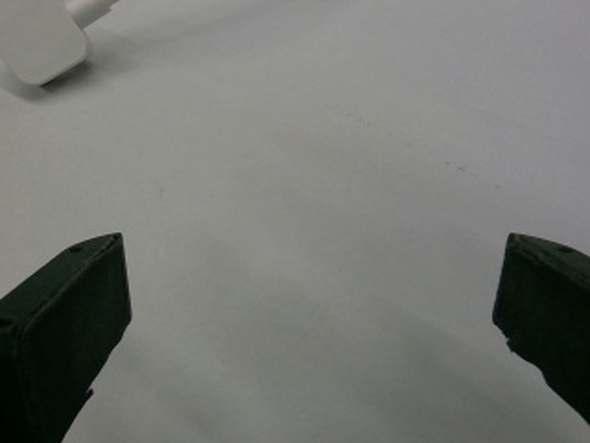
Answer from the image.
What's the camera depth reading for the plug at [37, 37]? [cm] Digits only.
17.1

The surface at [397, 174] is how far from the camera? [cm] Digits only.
15.7

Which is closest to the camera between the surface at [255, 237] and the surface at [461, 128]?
surface at [255, 237]

